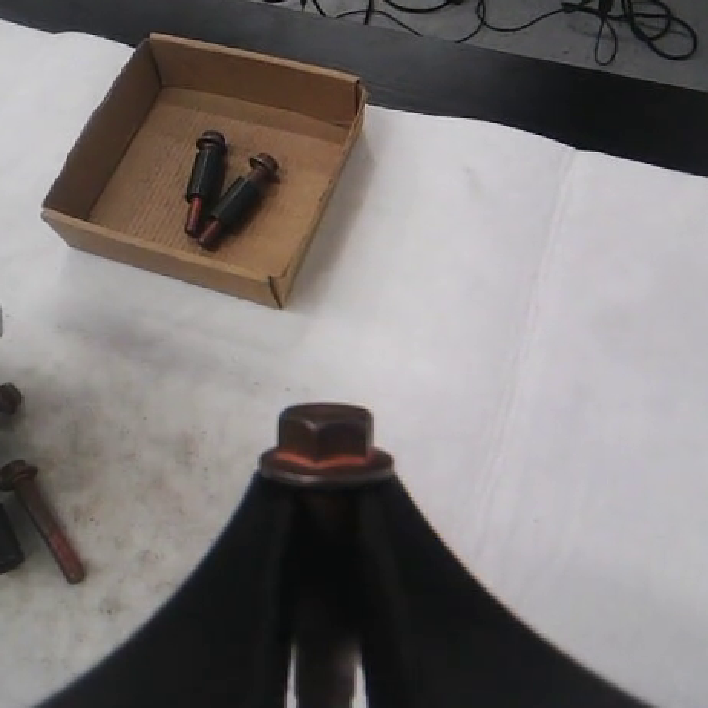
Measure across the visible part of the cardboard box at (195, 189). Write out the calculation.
Actual size ≈ 15.9 cm
Edges: (169, 277), (237, 49)
Size in pixels = √((237 - 169)² + (277 - 49)²) = 238 px
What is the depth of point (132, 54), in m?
0.503
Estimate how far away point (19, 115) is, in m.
0.541
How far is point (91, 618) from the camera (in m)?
0.388
